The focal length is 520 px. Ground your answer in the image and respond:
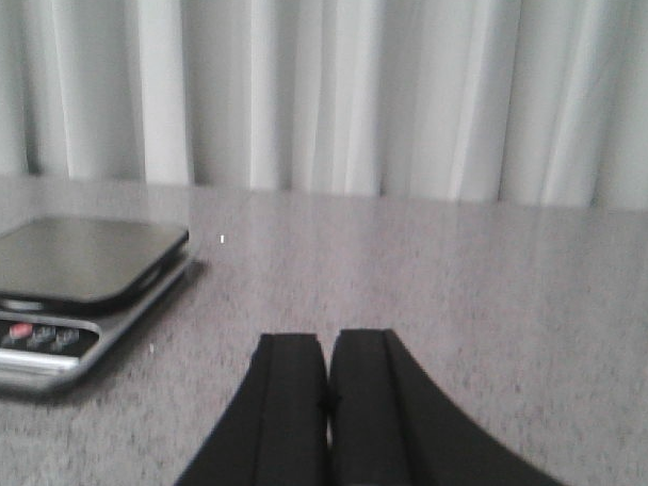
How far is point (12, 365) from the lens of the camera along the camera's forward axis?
0.281 meters

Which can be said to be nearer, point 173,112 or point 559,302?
point 559,302

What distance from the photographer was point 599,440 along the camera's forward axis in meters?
0.274

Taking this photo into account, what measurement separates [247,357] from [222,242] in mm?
207

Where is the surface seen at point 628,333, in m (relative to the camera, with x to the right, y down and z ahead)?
(0.215, 0.063, 0.380)

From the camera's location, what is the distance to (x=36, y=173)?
30.32 inches

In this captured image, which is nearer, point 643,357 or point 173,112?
point 643,357

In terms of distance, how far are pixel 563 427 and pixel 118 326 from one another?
25.5 centimetres

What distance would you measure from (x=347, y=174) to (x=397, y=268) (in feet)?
0.856

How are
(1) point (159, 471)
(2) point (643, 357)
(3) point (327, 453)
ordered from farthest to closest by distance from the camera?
(2) point (643, 357) > (1) point (159, 471) > (3) point (327, 453)

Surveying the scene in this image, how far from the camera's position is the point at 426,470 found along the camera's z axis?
0.225 feet

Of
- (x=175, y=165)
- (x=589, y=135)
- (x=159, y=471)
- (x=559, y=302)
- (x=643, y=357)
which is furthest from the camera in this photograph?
(x=175, y=165)

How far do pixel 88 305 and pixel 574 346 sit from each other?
1.031 feet

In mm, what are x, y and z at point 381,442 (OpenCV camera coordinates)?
(8, 29, 79)

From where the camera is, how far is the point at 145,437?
26.1 cm

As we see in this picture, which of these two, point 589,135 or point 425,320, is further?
point 589,135

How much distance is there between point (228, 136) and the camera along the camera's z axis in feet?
2.399

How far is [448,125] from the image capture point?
68.4cm

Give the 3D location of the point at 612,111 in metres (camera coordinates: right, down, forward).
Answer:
(0.359, -0.164, 0.661)

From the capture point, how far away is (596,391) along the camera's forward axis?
12.33 inches

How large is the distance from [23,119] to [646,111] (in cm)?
82.4

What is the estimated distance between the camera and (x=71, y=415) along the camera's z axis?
0.274 metres

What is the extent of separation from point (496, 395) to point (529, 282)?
17.7 centimetres
